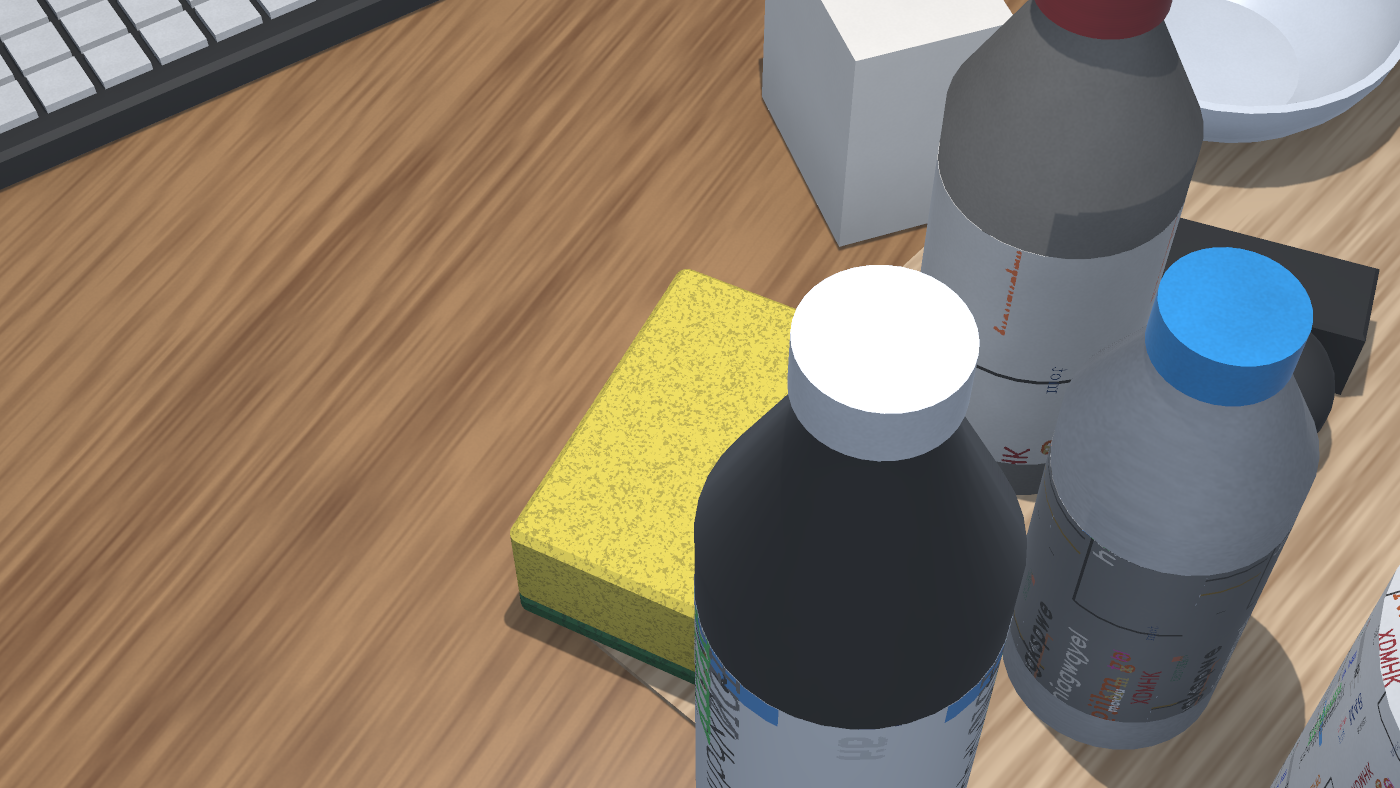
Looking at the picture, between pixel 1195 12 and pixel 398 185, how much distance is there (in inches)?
10.47

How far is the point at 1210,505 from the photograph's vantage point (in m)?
0.379

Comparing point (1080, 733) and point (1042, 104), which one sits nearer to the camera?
point (1042, 104)

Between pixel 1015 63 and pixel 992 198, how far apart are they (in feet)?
0.102

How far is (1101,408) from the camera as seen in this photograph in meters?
0.387

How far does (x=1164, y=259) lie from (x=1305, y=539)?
0.100 meters

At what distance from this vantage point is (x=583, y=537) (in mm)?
455

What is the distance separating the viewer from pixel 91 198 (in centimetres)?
57.3

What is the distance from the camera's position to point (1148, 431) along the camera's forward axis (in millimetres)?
377

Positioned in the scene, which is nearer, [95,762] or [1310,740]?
[1310,740]

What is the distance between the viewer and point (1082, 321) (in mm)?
445

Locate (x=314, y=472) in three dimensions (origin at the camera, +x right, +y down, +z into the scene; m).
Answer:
(-0.106, 0.022, 0.513)

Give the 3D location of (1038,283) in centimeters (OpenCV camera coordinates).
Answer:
(7.9, -2.6, 43.4)

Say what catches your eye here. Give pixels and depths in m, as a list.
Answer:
- block [868, 99]: 0.511 m

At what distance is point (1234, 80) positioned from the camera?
59.4cm

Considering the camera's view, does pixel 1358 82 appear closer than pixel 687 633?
No

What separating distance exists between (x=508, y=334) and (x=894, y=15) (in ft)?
0.468

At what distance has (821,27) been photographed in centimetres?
51.8
